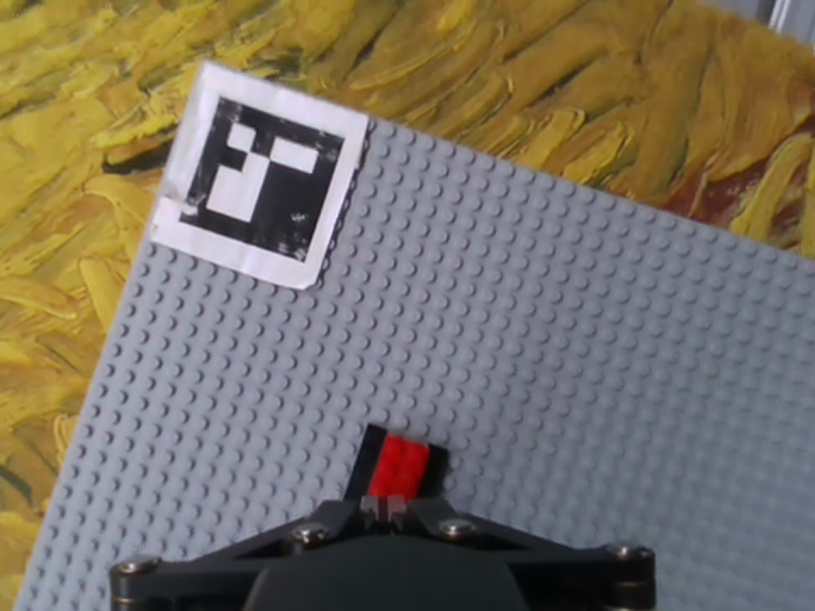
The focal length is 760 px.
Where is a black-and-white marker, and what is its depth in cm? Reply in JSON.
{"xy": [265, 153], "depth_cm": 28.9}
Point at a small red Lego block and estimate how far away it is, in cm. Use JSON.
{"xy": [404, 455], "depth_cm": 27.9}
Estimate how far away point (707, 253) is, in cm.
29.1
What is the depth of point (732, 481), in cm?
29.1
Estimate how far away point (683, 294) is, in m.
0.29
